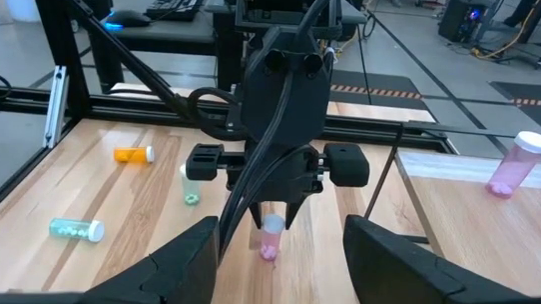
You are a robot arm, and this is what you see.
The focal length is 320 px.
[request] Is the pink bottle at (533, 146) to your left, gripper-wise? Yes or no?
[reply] no
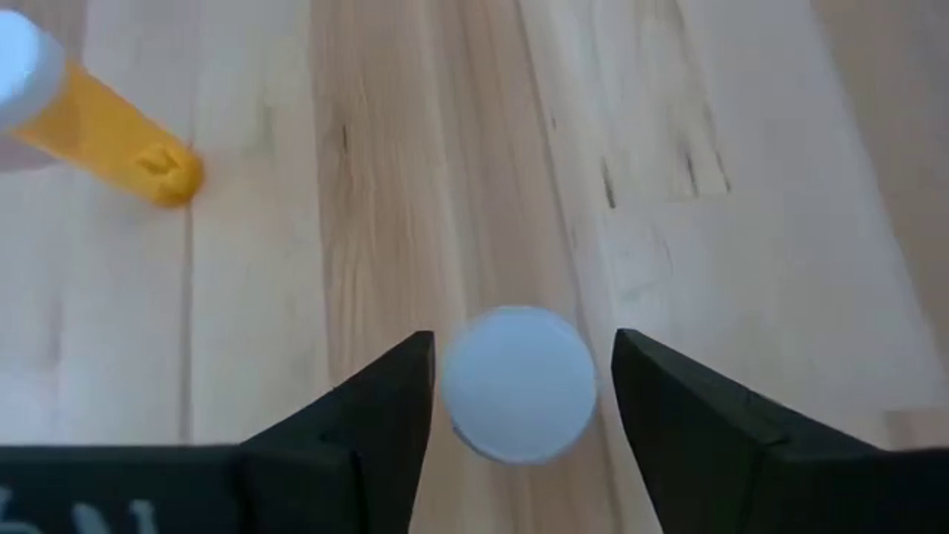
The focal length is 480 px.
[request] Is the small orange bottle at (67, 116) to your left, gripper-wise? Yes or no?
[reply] yes
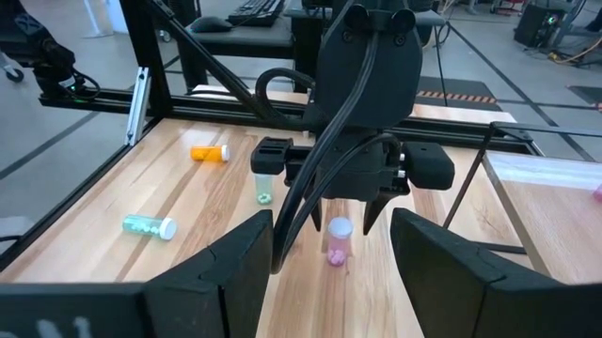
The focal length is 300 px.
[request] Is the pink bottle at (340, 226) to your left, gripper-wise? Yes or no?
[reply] no
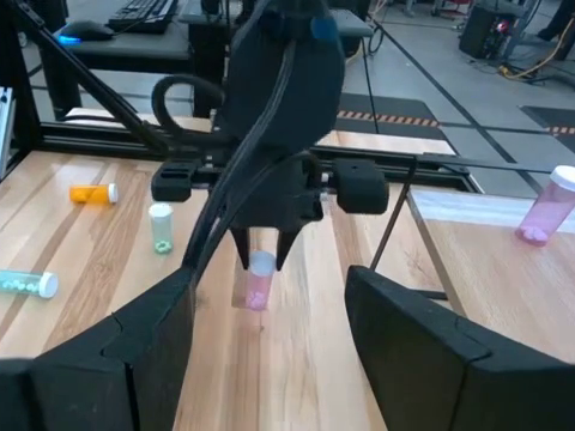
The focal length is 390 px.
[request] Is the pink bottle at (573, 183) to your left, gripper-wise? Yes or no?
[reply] no
